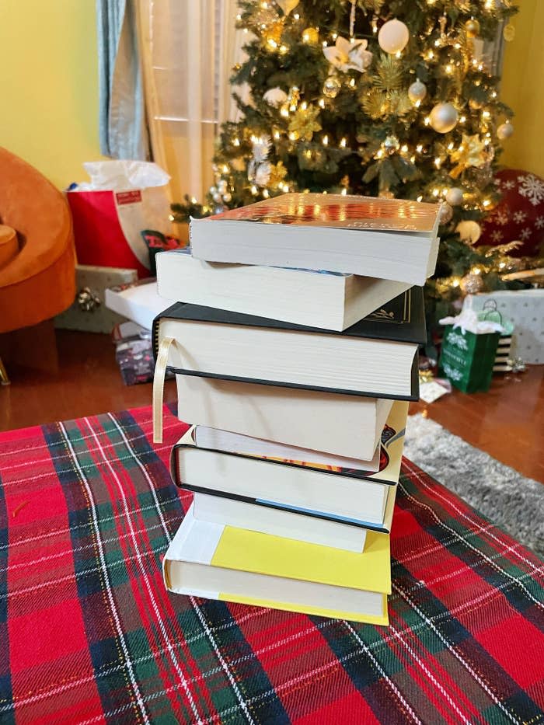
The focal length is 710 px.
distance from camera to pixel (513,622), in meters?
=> 0.434 m
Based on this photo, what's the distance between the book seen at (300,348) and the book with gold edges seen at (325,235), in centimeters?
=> 6.7 cm
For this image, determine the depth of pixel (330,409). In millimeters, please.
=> 429 mm
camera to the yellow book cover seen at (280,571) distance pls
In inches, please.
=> 17.1 in
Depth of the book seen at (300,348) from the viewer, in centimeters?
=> 41.3 cm
